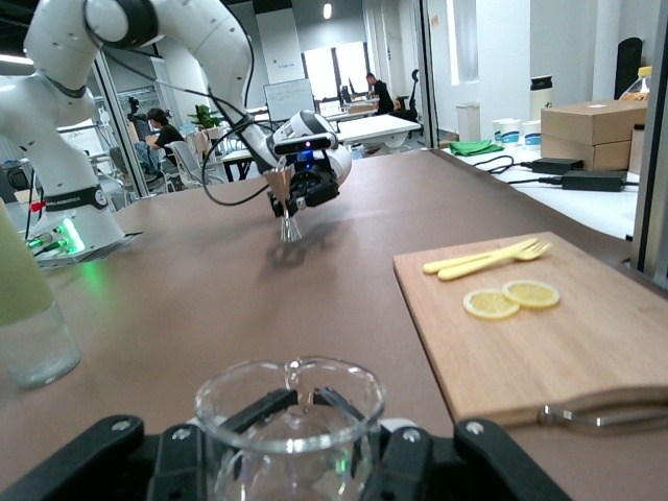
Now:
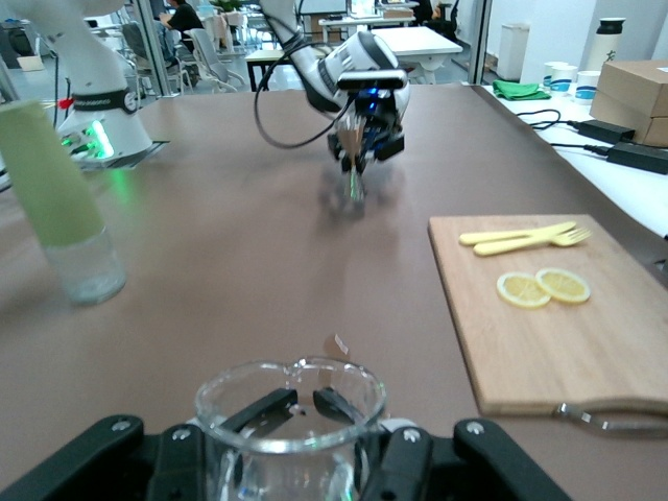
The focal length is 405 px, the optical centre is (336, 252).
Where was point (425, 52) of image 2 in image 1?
[386, 133]
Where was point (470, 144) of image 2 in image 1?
[431, 194]
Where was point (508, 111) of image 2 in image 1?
[465, 163]
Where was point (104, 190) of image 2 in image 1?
[72, 281]
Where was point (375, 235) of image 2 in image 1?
[340, 281]
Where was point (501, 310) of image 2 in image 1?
[470, 325]
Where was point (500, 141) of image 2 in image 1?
[459, 187]
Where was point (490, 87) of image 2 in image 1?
[447, 149]
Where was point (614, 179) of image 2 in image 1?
[570, 201]
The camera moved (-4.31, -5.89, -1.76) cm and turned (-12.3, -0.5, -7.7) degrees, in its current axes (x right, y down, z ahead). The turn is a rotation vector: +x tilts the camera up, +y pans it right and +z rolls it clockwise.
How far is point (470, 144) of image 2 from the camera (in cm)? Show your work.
In image 1: (431, 194)
Lens distortion: small
Without the rotation = (431, 194) rotated by (12.3, 0.5, 7.7) degrees = (453, 116)
Disparity in y = 116 − 144 = -28 px
Pixels from centre = 116 − 252 = -136 px
Depth = (focal length × move down − pixels from centre × move ahead) ÷ disparity = (405 × (-5.89) − (-136) × (-1.76)) ÷ (-28) = (-2385.45 − 239.36) ÷ (-28) = -2624.81 ÷ (-28) = 93.7 cm
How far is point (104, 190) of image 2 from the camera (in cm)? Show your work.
In image 1: (72, 281)
Lens distortion: small
Without the rotation = (72, 281) rotated by (12.3, 0.5, 7.7) degrees = (77, 158)
Disparity in y = 158 − 190 = -32 px
Pixels from centre = 158 − 252 = -94 px
Depth = (focal length × move down − pixels from centre × move ahead) ÷ disparity = (405 × (-5.89) − (-94) × (-1.76)) ÷ (-32) = (-2385.45 − 165.44) ÷ (-32) = -2550.89 ÷ (-32) = 79.7 cm
